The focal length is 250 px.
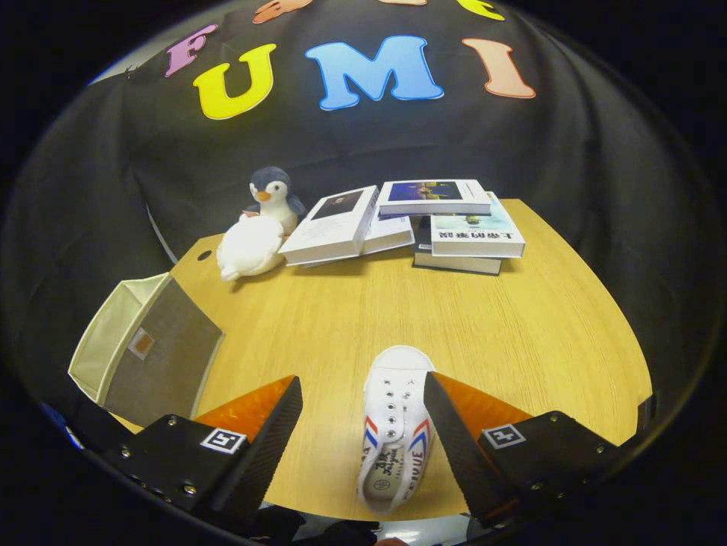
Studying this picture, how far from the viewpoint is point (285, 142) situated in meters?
0.653

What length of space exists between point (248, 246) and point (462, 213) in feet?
1.485

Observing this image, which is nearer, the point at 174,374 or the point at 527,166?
the point at 174,374

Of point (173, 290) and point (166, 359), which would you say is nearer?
point (166, 359)

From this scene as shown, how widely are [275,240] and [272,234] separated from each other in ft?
0.055

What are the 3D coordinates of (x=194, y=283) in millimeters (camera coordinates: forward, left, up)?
(589, 480, -28)

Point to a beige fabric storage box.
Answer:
(146, 349)

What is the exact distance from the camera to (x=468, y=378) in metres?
0.268

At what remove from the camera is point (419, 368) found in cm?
25.0

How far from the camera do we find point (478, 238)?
38.5 centimetres

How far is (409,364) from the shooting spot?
0.844 ft

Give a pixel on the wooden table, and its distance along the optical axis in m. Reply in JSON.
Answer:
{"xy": [522, 333], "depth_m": 0.299}

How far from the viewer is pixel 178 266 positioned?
71.0 centimetres

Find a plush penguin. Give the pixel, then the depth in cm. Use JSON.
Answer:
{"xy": [275, 199], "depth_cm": 55.2}

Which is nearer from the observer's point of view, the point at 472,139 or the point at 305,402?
the point at 305,402

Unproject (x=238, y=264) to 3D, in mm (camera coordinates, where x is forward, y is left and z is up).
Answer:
(490, 270, 24)

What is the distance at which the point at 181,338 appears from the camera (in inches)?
11.81

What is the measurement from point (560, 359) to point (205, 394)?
55.3cm

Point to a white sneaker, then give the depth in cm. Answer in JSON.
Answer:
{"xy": [395, 425], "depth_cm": 19.5}

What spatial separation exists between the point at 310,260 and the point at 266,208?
229mm

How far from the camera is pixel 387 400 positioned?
223 mm

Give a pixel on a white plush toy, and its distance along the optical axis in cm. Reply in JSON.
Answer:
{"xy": [251, 249], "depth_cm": 48.8}
